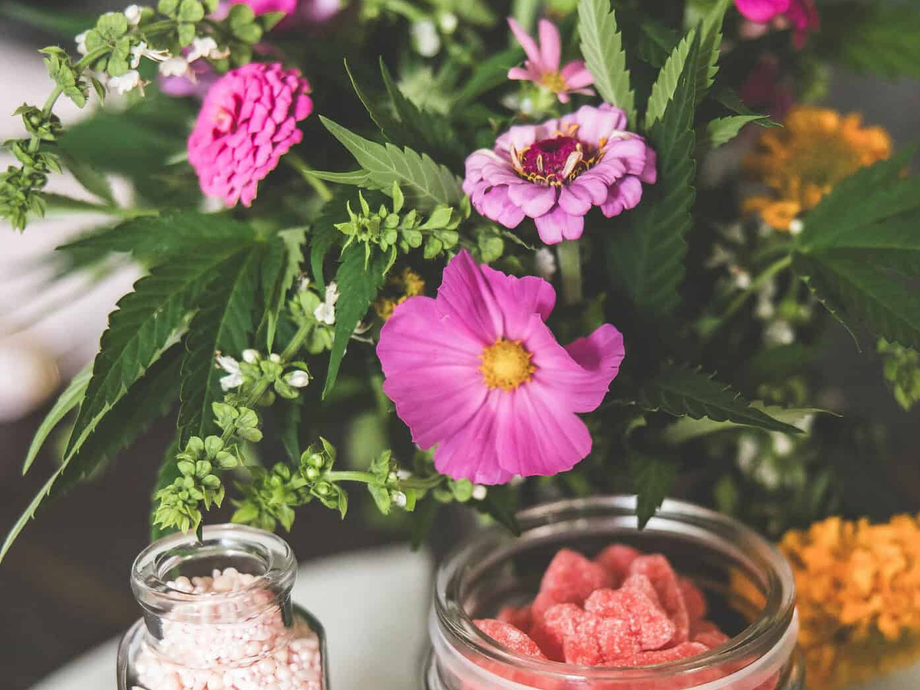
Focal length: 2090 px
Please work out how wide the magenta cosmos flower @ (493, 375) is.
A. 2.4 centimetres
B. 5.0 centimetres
B
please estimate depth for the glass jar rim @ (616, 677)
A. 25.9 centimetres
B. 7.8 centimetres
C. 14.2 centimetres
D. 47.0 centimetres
D
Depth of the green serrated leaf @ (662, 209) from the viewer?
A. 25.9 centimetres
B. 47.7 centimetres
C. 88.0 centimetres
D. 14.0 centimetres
B
